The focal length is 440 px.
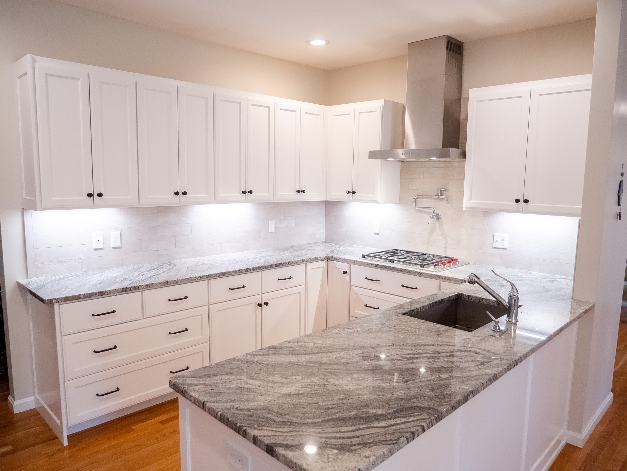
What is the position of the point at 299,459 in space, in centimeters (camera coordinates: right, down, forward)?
(-3, 54, 107)

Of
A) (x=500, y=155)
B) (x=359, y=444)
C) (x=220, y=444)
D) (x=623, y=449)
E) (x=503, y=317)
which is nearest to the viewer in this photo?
(x=359, y=444)

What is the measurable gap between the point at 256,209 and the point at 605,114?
277cm

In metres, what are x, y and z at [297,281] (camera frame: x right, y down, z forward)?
(-0.13, 0.39, 3.76)

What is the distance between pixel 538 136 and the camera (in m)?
2.97

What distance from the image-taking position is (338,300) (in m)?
3.95

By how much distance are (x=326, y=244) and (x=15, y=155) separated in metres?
2.81

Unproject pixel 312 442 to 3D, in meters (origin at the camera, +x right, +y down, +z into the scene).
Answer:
(0.00, 0.53, 1.14)

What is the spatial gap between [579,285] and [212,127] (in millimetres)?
2702

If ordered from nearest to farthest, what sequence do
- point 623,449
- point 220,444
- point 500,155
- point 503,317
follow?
point 220,444 < point 503,317 < point 623,449 < point 500,155

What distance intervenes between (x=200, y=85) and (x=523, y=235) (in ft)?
8.85

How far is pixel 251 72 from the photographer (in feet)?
13.2

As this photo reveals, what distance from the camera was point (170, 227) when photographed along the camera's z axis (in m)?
3.57

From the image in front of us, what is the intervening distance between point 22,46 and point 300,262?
2439 mm

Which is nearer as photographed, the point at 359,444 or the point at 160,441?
the point at 359,444

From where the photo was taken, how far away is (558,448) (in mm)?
2568

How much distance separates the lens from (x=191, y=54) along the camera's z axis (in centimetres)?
360

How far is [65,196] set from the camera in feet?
8.99

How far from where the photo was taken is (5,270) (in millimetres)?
2844

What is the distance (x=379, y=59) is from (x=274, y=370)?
349 centimetres

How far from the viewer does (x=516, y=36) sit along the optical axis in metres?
3.38

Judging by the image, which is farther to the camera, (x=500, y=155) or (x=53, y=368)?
(x=500, y=155)

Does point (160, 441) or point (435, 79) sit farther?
point (435, 79)
